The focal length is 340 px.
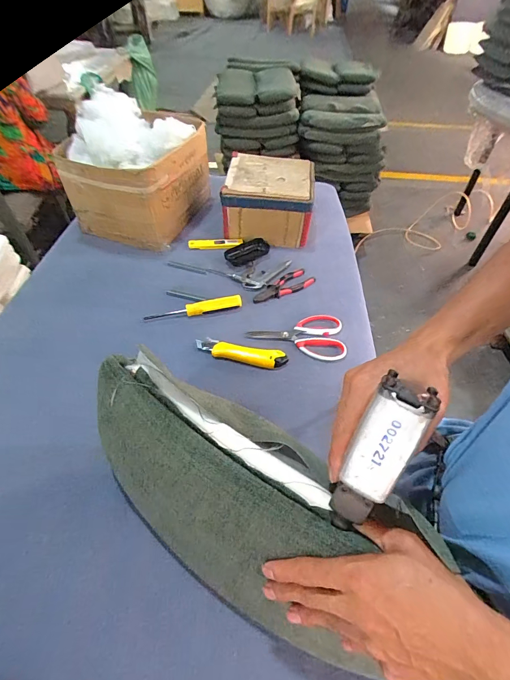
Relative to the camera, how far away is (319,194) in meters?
1.01

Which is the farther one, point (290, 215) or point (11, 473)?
point (290, 215)

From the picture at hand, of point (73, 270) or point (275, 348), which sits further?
point (73, 270)

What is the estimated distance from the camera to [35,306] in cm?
72.4

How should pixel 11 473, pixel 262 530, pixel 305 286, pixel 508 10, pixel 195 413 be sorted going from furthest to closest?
pixel 508 10
pixel 305 286
pixel 11 473
pixel 195 413
pixel 262 530

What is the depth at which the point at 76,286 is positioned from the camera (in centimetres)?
72.6

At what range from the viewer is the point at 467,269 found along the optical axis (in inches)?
84.19

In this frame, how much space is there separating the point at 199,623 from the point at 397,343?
1.52m

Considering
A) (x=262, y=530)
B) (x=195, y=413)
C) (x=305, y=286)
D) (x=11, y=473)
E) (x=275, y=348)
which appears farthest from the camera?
(x=305, y=286)

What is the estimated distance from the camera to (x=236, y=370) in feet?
2.01

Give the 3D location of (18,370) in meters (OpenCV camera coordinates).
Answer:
(-0.438, 0.057, 0.629)

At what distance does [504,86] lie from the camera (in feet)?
5.13

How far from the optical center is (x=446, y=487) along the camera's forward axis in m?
0.34

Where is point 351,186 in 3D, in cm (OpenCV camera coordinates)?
(57.1, -90.7, 201.0)

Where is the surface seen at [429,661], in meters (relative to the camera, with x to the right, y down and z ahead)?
(0.113, 0.208, 0.220)

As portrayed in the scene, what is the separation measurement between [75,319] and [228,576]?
21.53 inches

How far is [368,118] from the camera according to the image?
1.86m

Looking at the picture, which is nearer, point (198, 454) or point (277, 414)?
point (198, 454)

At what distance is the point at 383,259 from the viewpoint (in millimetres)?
2143

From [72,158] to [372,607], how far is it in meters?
0.93

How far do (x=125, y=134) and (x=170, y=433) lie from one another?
32.38 inches

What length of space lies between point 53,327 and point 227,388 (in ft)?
1.25

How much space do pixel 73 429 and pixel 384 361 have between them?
470 millimetres
